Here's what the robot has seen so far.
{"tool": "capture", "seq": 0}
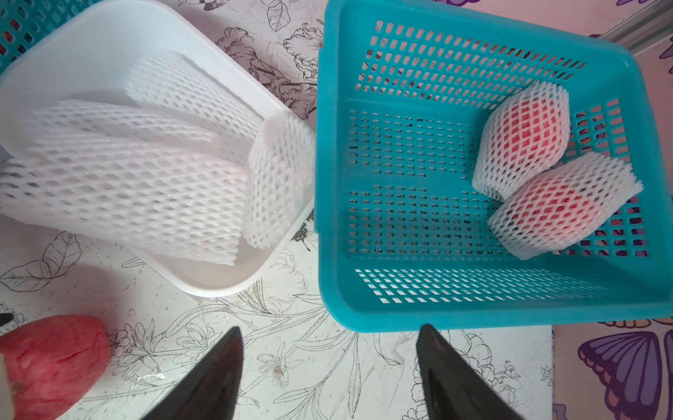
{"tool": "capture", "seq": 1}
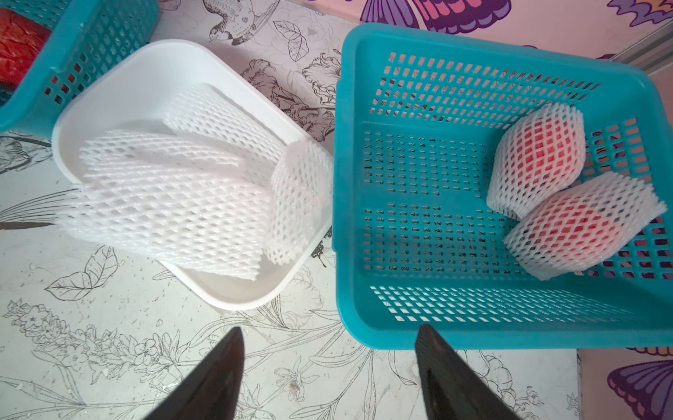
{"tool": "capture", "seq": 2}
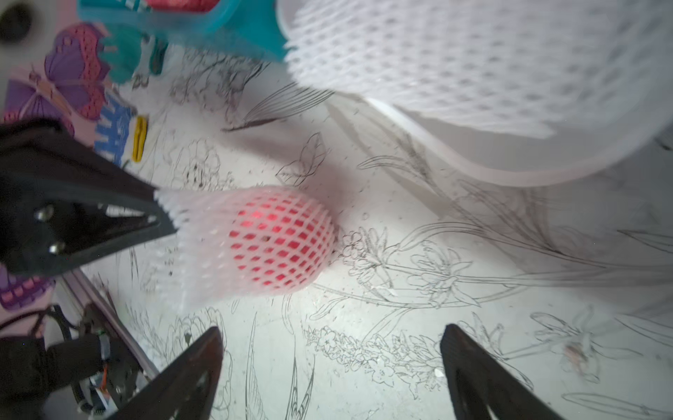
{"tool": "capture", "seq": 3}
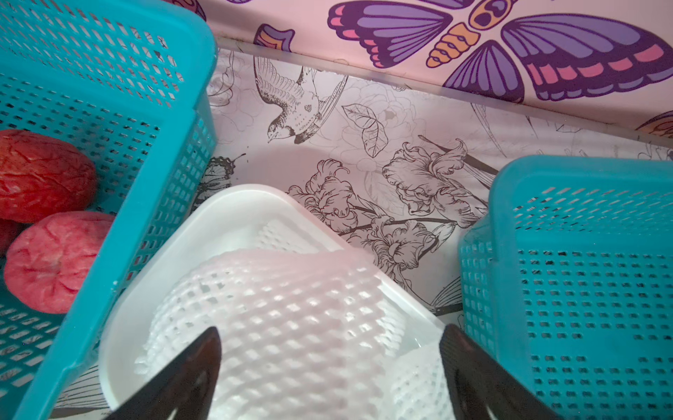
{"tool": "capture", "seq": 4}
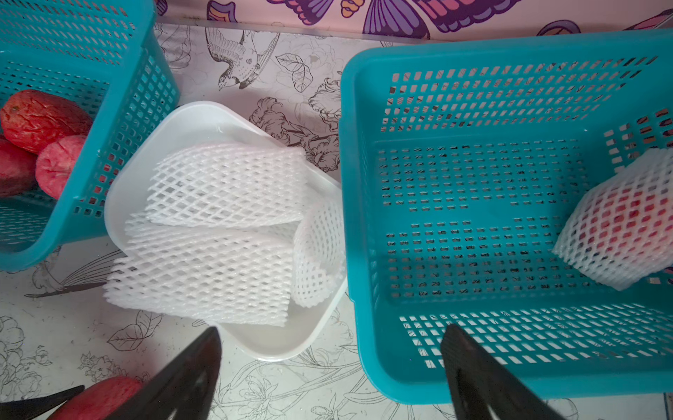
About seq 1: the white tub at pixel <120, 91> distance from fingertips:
0.284 m.
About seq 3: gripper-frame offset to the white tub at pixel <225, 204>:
Left 0.080 m, up 0.010 m, forward 0.095 m.
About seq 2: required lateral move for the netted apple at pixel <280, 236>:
Left.
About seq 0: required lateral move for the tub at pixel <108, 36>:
Left.
